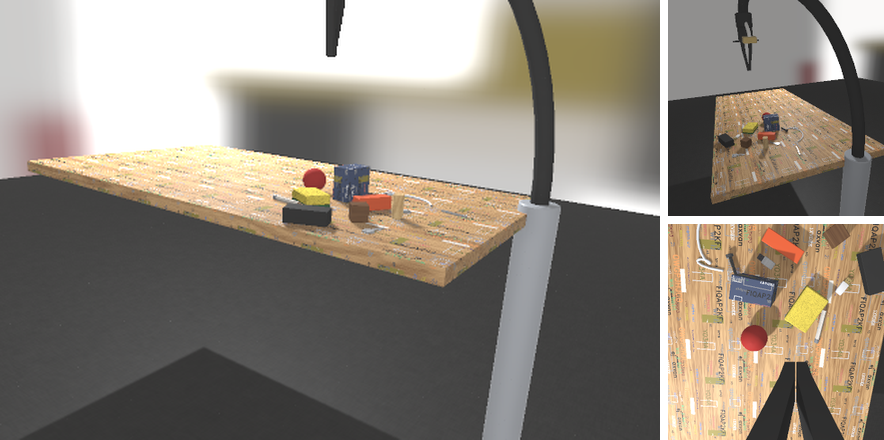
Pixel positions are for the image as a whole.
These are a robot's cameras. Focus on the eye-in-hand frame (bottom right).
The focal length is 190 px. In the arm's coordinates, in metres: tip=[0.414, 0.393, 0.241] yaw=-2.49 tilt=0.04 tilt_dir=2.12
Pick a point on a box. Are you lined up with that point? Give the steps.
Box: pixel (753, 289)
Going straight down, the gripper lands at: (796, 298)
Error right in the picture ≈ -0.076 m
Error up in the picture ≈ 0.027 m
Picture right, in the arm's axes = (cos(yaw), sin(yaw)) = (cos(-2.49), sin(-2.49)) = (-0.795, -0.606)
Picture up, in the arm's axes = (-sin(yaw), cos(yaw)) = (0.606, -0.795)
Move = error right * picture right + error up * picture up = -0.076 * (-0.795, -0.606) + 0.027 * (0.606, -0.795) = (0.077, 0.025) m
Target = tip + move = (0.414, 0.393) + (0.077, 0.025) = (0.491, 0.418) m
Length of the move = sqrt(0.077^2 + 0.025^2) = 0.081 m
Lined up (within 0.02 m)? 0.081 >= 0.02, so no
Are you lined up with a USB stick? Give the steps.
USB stick: pixel (766, 261)
Going straight down, the gripper lands at: (796, 298)
Error right in the picture ≈ -0.063 m
Error up in the picture ≈ 0.077 m
Picture right, in the arm's axes = (cos(yaw), sin(yaw)) = (cos(-2.49), sin(-2.49)) = (-0.795, -0.606)
Picture up, in the arm's axes = (-sin(yaw), cos(yaw)) = (0.606, -0.795)
Move = error right * picture right + error up * picture up = -0.063 * (-0.795, -0.606) + 0.077 * (0.606, -0.795) = (0.097, -0.023) m
Target = tip + move = (0.414, 0.393) + (0.097, -0.023) = (0.511, 0.370) m
Length of the move = sqrt(0.097^2 + (-0.023)^2) = 0.100 m
Lined up (within 0.02 m)? 0.100 >= 0.02, so no
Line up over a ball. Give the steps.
Ball: pixel (754, 338)
Going straight down, the gripper lands at: (796, 298)
Error right in the picture ≈ -0.084 m
Error up in the picture ≈ -0.073 m
Picture right, in the arm's axes = (cos(yaw), sin(yaw)) = (cos(-2.49), sin(-2.49)) = (-0.795, -0.606)
Picture up, in the arm's axes = (-sin(yaw), cos(yaw)) = (0.606, -0.795)
Move = error right * picture right + error up * picture up = -0.084 * (-0.795, -0.606) + (-0.073) * (0.606, -0.795) = (0.023, 0.109) m
Target = tip + move = (0.414, 0.393) + (0.023, 0.109) = (0.437, 0.502) m
Length of the move = sqrt(0.023^2 + 0.109^2) = 0.111 m
Lined up before moving (within 0.02 m)? 0.111 >= 0.02, so no
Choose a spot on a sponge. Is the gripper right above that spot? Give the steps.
Sponge: pixel (806, 308)
Going straight down, the gripper lands at: (796, 298)
Error right in the picture ≈ 0.020 m
Error up in the picture ≈ -0.018 m
Picture right, in the arm's axes = (cos(yaw), sin(yaw)) = (cos(-2.49), sin(-2.49)) = (-0.795, -0.606)
Picture up, in the arm's axes = (-sin(yaw), cos(yaw)) = (0.606, -0.795)
Move = error right * picture right + error up * picture up = 0.020 * (-0.795, -0.606) + (-0.018) * (0.606, -0.795) = (-0.027, 0.002) m
Target = tip + move = (0.414, 0.393) + (-0.027, 0.002) = (0.387, 0.395) m
Length of the move = sqrt((-0.027)^2 + 0.002^2) = 0.027 m
Lined up (within 0.02 m)? 0.027 >= 0.02, so no
